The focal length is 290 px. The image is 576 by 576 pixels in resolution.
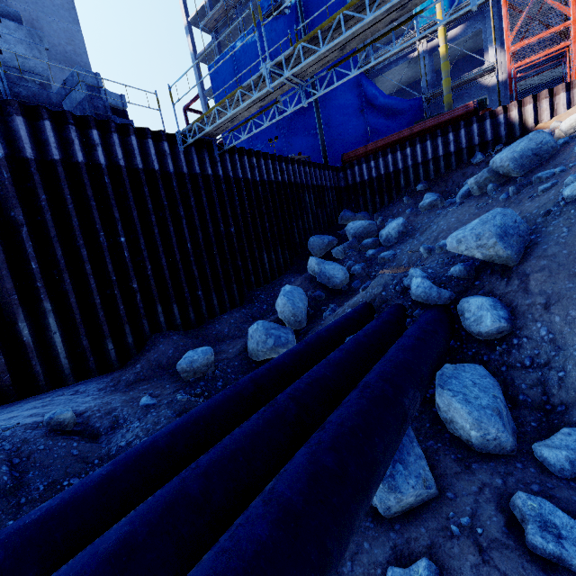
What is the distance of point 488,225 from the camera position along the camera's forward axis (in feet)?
18.0

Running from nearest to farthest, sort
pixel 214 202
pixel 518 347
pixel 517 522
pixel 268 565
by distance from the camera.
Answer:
pixel 268 565
pixel 517 522
pixel 518 347
pixel 214 202

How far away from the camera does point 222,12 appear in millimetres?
29031

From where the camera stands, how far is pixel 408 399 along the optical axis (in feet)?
10.4

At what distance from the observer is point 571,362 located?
3.93m

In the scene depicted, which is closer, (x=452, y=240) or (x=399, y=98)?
(x=452, y=240)

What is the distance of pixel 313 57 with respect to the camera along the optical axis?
20.0 feet

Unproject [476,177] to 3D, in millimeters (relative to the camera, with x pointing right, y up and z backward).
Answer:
(6736, 3939, -10289)

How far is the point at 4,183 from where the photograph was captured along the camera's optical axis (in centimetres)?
620

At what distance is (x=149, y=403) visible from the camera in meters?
5.79

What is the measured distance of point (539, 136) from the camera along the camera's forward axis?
8.84 meters

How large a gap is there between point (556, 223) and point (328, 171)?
13.2 m

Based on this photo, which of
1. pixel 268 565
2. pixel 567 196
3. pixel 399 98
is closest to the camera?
pixel 268 565

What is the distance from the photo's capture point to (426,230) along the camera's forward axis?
439 inches

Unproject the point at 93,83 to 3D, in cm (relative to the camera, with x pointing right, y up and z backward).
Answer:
(-548, 575, -809)

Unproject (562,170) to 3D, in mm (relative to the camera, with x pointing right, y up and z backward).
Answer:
(6921, 2966, -7273)

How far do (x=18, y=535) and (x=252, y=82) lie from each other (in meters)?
8.66

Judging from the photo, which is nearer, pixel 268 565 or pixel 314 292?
pixel 268 565

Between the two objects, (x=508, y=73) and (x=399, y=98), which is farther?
(x=399, y=98)

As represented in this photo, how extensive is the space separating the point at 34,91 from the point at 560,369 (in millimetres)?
12221

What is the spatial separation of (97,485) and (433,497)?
10.7 feet

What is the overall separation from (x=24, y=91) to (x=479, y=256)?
11091 mm

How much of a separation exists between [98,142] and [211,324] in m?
5.96
